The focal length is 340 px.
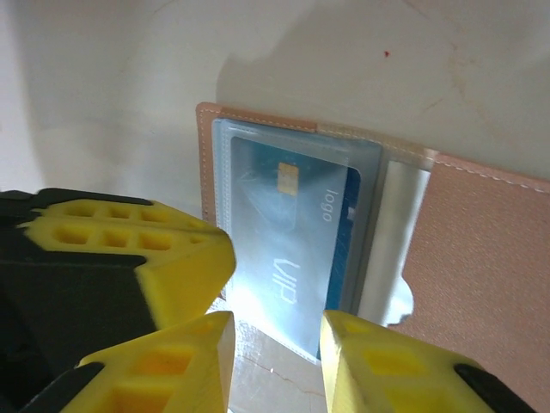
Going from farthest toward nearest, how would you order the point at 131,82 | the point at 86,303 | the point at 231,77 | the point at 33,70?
1. the point at 33,70
2. the point at 131,82
3. the point at 231,77
4. the point at 86,303

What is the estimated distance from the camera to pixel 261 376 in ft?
0.660

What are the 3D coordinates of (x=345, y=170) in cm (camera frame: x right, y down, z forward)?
(2.3, -1.1, 10.8)

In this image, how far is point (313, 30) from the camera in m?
0.111

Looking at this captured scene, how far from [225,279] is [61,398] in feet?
0.243

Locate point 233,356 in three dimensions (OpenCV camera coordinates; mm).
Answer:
(-11, 41, 92)

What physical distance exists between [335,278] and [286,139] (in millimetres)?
53

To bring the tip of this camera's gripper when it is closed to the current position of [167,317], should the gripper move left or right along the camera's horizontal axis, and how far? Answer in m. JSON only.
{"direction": "left", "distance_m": 0.034}

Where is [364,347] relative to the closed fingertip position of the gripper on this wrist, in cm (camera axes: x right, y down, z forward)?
(1.8, -0.4, -2.4)

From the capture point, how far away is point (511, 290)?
0.100 metres

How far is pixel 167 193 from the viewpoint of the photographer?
194 millimetres

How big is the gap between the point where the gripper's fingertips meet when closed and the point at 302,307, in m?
0.046

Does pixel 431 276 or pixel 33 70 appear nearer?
pixel 431 276

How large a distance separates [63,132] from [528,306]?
0.289 m

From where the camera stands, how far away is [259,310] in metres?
0.156

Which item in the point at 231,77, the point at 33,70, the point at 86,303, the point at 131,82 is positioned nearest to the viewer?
the point at 86,303

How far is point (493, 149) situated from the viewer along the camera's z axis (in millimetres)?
92

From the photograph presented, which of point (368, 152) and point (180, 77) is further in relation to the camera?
point (180, 77)

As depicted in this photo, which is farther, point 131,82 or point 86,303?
point 131,82

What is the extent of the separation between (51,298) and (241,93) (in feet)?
0.319

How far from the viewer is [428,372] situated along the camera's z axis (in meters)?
0.061

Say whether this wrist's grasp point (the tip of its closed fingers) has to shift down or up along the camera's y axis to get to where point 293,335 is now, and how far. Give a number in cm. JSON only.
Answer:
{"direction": "down", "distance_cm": 2.2}

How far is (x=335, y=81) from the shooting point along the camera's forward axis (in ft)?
0.369

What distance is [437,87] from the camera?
0.095 metres

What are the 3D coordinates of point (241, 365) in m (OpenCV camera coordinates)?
(-0.020, 0.099, 0.210)
